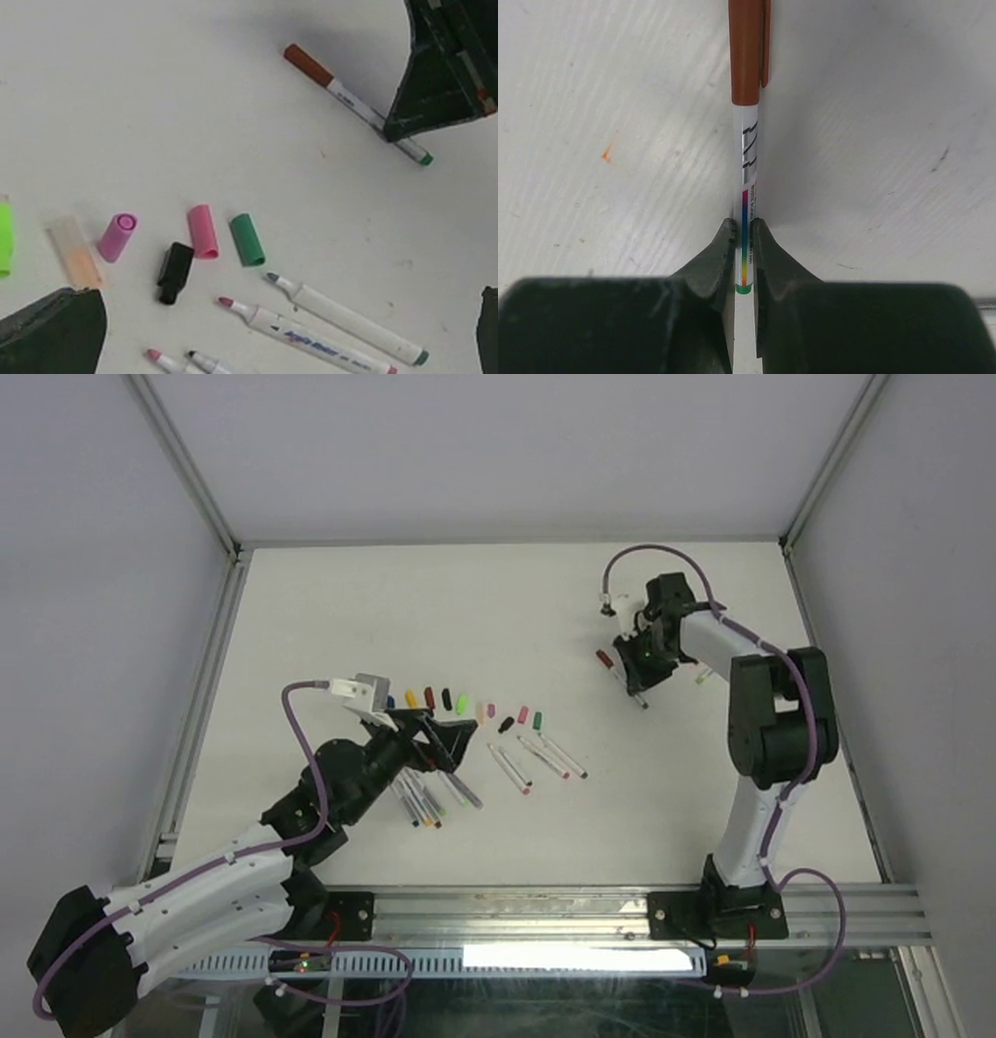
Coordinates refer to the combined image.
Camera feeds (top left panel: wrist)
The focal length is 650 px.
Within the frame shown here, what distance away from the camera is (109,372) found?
304 millimetres

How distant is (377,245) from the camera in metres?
0.432

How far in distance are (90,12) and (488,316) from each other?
1.194 feet

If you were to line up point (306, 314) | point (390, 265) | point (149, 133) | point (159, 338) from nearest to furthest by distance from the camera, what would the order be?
point (159, 338) < point (306, 314) < point (149, 133) < point (390, 265)

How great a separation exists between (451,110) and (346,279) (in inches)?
5.88

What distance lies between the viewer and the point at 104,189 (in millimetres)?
361

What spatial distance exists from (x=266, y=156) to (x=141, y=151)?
87 mm

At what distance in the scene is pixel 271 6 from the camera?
53.2 cm

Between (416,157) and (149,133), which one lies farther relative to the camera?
(416,157)

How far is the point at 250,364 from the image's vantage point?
0.338 meters

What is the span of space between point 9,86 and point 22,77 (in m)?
0.011

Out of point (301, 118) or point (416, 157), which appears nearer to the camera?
point (301, 118)

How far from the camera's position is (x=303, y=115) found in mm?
473

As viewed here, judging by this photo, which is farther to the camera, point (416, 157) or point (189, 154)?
point (416, 157)

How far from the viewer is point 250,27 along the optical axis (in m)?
0.503

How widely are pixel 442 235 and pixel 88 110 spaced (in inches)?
10.30

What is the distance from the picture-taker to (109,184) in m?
0.365

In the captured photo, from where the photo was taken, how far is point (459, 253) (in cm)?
46.4

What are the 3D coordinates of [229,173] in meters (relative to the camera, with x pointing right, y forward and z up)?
(-0.012, 0.409, 0.008)

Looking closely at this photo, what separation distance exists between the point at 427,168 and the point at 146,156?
23.3 cm

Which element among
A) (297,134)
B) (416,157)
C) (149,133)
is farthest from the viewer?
(416,157)

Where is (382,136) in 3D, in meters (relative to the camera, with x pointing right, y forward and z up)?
(0.104, 0.501, 0.039)

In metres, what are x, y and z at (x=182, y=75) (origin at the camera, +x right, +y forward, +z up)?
(-0.043, 0.440, 0.074)
